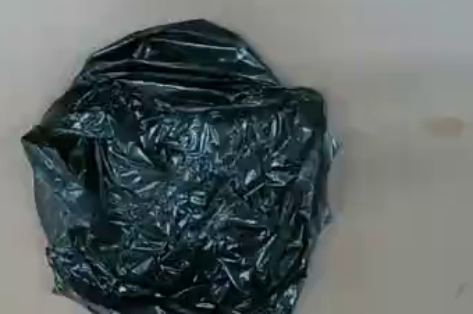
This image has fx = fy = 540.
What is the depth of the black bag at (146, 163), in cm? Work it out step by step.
True size ≈ 33.0 cm
Edge pixels: (58, 99), (303, 277)
Size in pixels = √((303 - 58)² + (277 - 99)²) = 303 px
Depth = focal length × true size / size in pixels = 540 × 33.0 / 303 = 58.8 cm
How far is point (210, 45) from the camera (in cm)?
55.5
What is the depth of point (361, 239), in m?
0.639
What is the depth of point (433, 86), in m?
0.596
